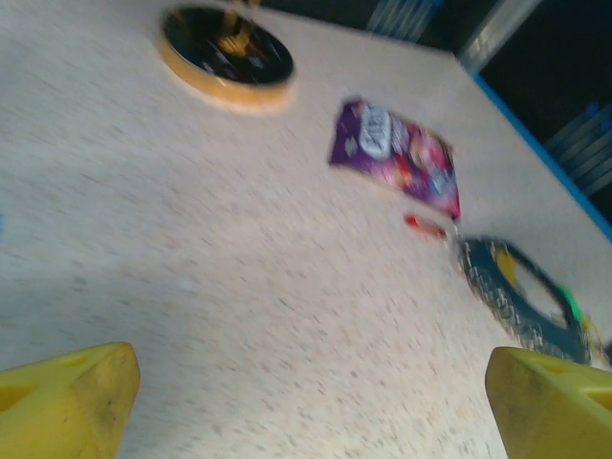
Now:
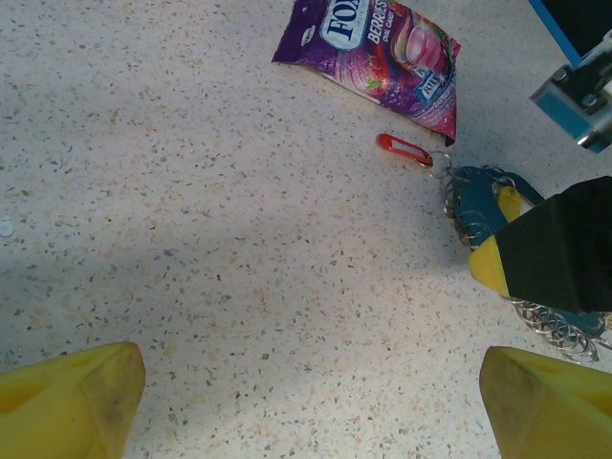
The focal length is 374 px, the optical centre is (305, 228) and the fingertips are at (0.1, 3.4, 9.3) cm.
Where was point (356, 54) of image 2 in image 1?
[386, 160]
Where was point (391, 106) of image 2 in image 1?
[412, 195]
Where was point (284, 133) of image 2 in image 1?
[342, 217]
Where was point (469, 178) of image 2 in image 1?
[473, 245]
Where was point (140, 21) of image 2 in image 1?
[237, 140]
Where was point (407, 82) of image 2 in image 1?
[422, 177]
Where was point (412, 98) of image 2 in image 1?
[426, 188]
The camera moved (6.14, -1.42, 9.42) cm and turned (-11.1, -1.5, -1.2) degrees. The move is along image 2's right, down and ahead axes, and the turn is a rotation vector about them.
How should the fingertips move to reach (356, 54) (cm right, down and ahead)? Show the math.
Match in image 1: (386, 160)
Lens distortion: small
Without the rotation = (386, 160) rotated by (11.1, 1.5, 1.2) degrees = (404, 83)
Disparity in x = 404 - 356 = 48 px
Pixels from centre = 404 - 305 = 99 px
Depth = (focal length · move right - pixels from centre · move ahead) / disparity = (374 · 6.14 - 99 · 9.42) / 48 = (2296.36 - 932.58) / 48 = 1363.78 / 48 = 28.4 cm
Right of the camera = (x - centre x) · depth / focal length = (356 - 305) · 28.4 / 374 = 3.9 cm
Down from the camera = (y - centre y) · depth / focal length = (54 - 228) · 28.4 / 374 = -13.2 cm
From the fingertips = (right, down, depth) - fingertips = (3.9, -13.2, 28.4) - (0.1, 3.4, 9.3) = (3.8, -16.6, 19.1) cm
Would the fingertips close on that exact spot? no
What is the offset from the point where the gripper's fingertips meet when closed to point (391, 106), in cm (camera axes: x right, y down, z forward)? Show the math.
Match in image 1: (412, 195)
Lens distortion: small
Without the rotation = (412, 195) rotated by (11.1, 1.5, 1.2) degrees = (428, 122)
Disparity in x = 428 - 391 = 37 px
Pixels from centre = 428 - 305 = 123 px
Depth = (focal length · move right - pixels from centre · move ahead) / disparity = (374 · 6.14 - 123 · 9.42) / 37 = (2296.36 - 1158.66) / 37 = 1137.7 / 37 = 30.7 cm
Right of the camera = (x - centre x) · depth / focal length = (391 - 305) · 30.7 / 374 = 7.1 cm
Down from the camera = (y - centre y) · depth / focal length = (106 - 228) · 30.7 / 374 = -10.0 cm
From the fingertips = (right, down, depth) - fingertips = (7.1, -10.0, 30.7) - (0.1, 3.4, 9.3) = (7.0, -13.4, 21.4) cm
Would the fingertips close on that exact spot? no
